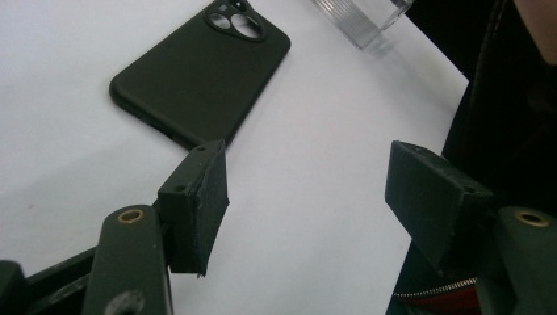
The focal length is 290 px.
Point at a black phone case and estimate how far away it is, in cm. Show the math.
Position in the image: (191, 87)
Opposite edges: (162, 40), (255, 99)
Size in the image = sqrt((255 - 162)**2 + (99 - 40)**2) = 110 px
Real size ~ 7.5 cm
Distance = focal length * real size / size in the image = 290 * 7.5 / 110 = 19.8 cm
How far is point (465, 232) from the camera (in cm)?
7.1
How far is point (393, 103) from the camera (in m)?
0.336
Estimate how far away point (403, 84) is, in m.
0.372
